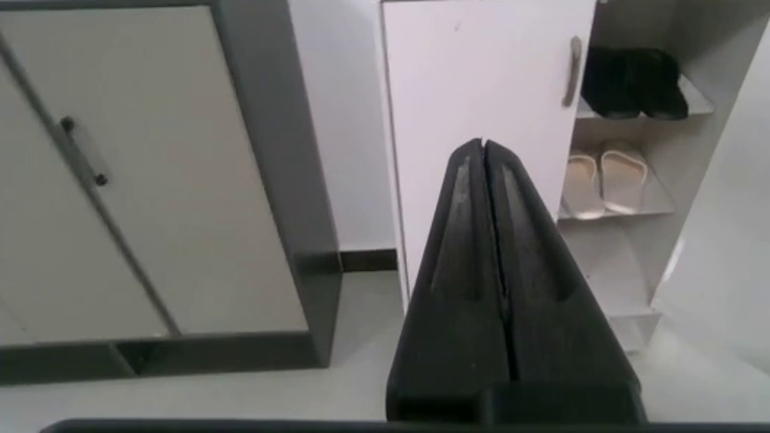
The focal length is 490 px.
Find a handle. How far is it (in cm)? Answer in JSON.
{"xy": [78, 140], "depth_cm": 63.3}
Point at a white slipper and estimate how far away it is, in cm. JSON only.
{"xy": [584, 204], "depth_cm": 85.3}
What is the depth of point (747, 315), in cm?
81.5
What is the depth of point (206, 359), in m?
1.008
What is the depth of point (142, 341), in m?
0.930
